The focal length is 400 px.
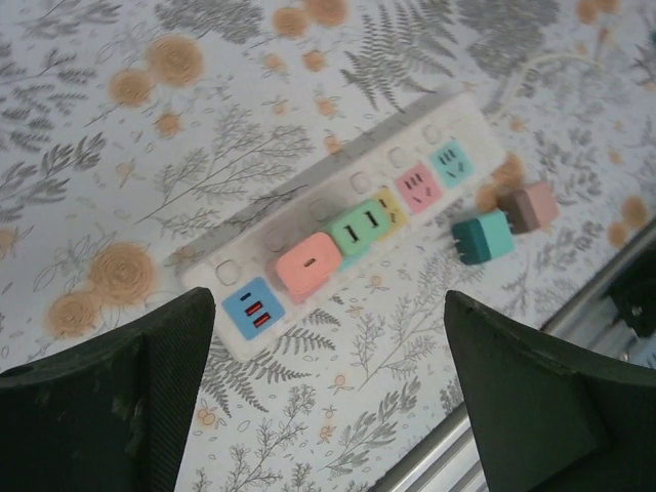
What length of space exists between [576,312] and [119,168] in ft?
1.490

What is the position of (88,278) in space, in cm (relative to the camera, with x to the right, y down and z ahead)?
(-16.8, 2.2, 28.4)

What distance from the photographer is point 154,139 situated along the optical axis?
307 mm

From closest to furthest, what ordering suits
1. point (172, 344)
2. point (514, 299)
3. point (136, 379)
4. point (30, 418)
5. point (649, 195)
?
point (30, 418) < point (136, 379) < point (172, 344) < point (514, 299) < point (649, 195)

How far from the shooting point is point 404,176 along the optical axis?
0.336 meters

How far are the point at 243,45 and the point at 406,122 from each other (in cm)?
16.0

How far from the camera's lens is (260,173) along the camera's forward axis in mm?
330

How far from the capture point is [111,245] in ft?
0.955

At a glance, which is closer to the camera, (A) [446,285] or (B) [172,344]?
(B) [172,344]

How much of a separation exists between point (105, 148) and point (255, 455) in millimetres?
259

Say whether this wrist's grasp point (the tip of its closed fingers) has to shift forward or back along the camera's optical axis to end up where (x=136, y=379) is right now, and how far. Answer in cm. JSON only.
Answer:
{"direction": "back", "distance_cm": 5.8}

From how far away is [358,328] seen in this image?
1.122ft

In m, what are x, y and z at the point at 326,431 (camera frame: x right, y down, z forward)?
(0.002, 0.150, 0.325)

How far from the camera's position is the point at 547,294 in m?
0.408

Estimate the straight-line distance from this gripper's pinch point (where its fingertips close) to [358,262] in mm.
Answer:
168

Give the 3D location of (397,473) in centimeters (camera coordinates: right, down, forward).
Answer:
(6.3, 19.4, 34.1)

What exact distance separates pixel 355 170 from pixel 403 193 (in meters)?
0.046

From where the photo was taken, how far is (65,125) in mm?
290

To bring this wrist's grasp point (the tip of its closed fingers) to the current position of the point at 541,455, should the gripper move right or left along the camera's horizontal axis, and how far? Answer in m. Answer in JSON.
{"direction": "right", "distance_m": 0.042}

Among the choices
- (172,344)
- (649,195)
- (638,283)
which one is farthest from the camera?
(649,195)

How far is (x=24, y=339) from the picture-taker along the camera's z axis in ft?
0.882

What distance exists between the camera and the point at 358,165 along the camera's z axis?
12.75 inches

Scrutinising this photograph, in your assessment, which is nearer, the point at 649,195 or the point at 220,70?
the point at 220,70

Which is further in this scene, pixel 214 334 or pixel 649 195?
pixel 649 195

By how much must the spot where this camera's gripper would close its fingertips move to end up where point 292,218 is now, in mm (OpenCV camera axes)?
(-25, -40, 153)

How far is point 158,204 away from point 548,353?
0.285 m

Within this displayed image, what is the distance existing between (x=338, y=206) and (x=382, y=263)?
0.073m
